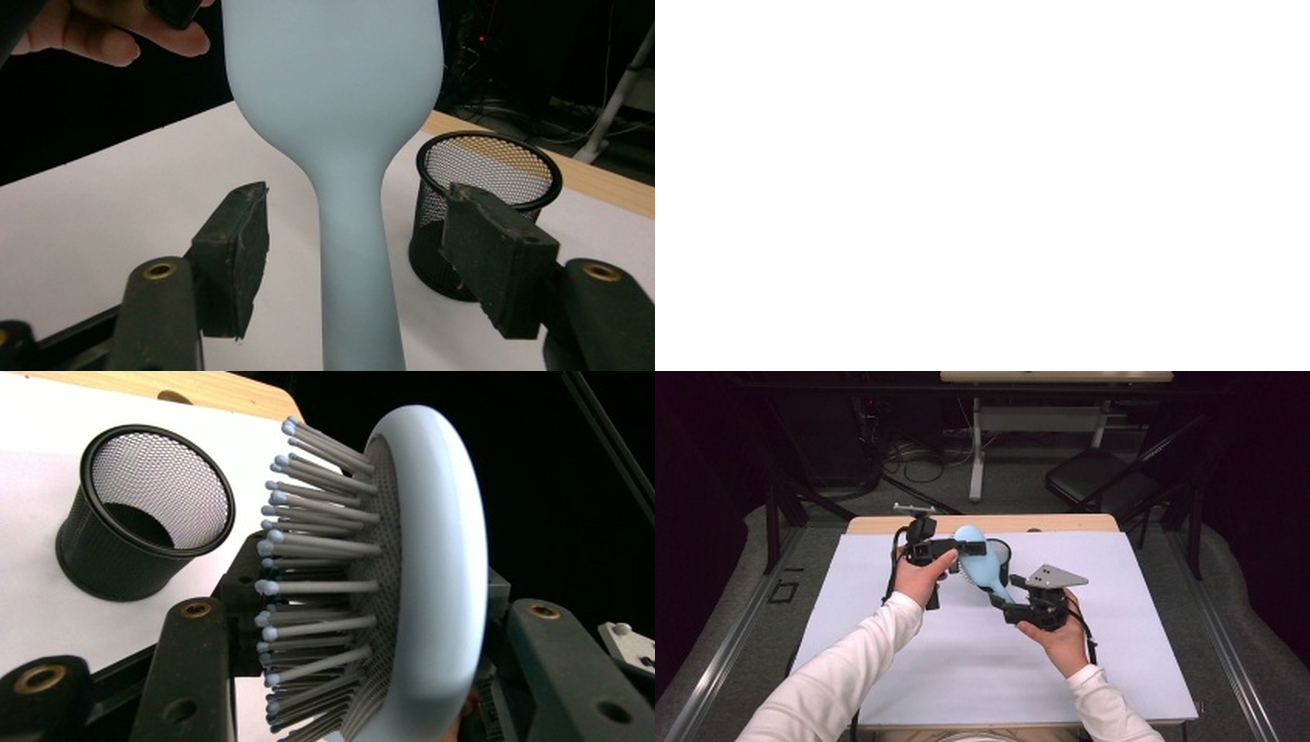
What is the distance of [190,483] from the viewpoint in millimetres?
246

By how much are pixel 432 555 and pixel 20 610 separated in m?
0.26

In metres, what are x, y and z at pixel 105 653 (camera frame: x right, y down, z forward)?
(-0.153, 0.066, 0.229)

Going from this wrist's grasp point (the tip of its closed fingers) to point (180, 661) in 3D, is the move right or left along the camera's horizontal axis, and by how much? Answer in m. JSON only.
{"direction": "left", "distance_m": 0.036}

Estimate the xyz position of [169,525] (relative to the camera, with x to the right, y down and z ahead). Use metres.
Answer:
(-0.133, -0.027, 0.280)

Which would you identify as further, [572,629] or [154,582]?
[154,582]

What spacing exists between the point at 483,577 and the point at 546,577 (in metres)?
1.01

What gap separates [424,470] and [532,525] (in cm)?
100.5

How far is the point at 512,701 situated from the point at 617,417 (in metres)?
1.01

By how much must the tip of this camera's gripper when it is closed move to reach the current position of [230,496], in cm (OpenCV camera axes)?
(-7.7, -4.4, 12.2)

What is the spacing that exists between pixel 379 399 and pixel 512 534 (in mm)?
623

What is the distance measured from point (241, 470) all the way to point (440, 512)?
14.61 inches

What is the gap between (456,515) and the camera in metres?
0.06

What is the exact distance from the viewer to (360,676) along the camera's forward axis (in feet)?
0.26

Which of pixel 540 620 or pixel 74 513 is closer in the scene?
pixel 540 620

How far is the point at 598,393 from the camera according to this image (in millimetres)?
796

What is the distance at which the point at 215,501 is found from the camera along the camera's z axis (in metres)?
0.24

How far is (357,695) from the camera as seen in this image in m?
0.08

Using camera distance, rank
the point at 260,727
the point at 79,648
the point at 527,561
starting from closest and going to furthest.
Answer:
the point at 79,648 < the point at 260,727 < the point at 527,561

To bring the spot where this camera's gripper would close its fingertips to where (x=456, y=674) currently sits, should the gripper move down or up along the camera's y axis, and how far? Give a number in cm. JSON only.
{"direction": "down", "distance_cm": 2.0}

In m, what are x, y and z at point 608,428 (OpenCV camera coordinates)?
(0.657, -0.299, 0.779)

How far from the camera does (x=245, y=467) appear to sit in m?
0.40

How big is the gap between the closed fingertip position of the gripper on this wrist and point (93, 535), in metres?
0.16

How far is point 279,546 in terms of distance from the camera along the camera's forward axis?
0.08 m

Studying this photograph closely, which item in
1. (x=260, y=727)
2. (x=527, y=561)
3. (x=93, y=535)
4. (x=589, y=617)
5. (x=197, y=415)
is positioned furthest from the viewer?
(x=527, y=561)

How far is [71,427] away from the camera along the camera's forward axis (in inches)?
10.83

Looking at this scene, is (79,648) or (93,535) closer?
(93,535)
